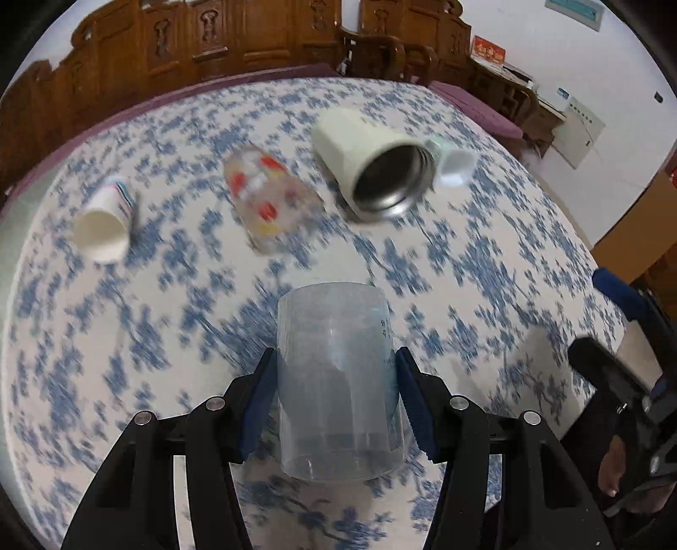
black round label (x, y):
Black round label not found
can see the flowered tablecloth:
Yes
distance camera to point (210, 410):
0.071 m
